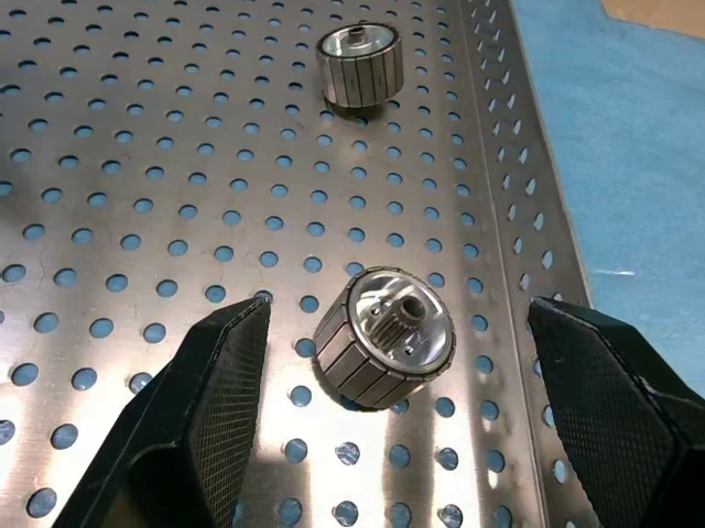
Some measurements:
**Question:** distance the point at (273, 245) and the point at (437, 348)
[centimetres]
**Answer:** 6.9 cm

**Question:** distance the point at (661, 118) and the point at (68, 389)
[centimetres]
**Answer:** 30.6 cm

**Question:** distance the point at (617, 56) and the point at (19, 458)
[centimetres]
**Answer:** 34.8 cm

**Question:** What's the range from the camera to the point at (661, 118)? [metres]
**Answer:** 0.242 m

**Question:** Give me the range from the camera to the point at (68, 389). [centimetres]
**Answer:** 11.6 cm

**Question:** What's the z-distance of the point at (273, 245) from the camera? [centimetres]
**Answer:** 15.2 cm

